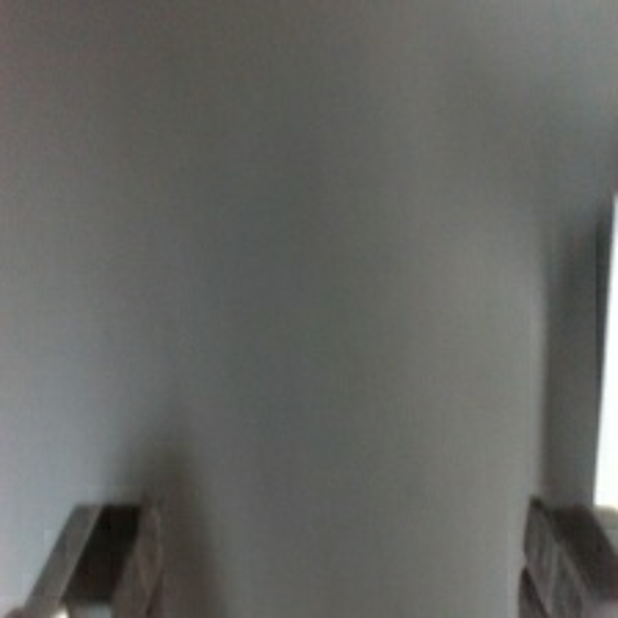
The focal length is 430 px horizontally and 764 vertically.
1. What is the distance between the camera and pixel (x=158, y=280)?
14.1 centimeters
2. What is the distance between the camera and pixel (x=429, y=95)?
14.1 centimeters
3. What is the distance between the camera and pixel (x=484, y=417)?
16.5 centimeters
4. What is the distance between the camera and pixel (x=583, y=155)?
15.0 centimeters
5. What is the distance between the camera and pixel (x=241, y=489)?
15.9 centimeters
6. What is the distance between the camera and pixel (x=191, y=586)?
16.3 centimeters
